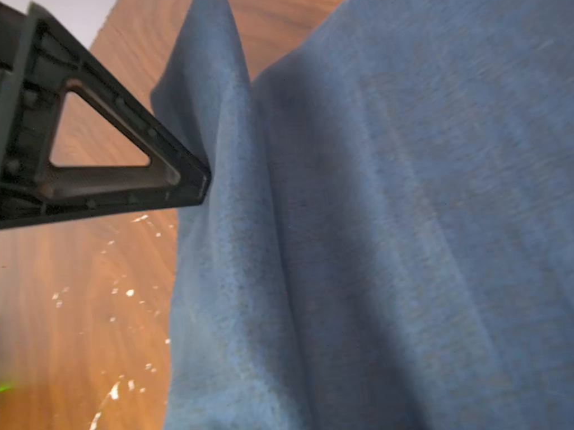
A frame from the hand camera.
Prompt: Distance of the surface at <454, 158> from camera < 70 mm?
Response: Nope

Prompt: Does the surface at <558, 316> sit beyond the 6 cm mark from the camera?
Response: Yep

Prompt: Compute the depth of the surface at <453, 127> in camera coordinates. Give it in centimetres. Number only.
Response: 12.7

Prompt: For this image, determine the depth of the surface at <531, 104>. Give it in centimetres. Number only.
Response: 11.6

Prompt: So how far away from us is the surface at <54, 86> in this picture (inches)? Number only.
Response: 5.1

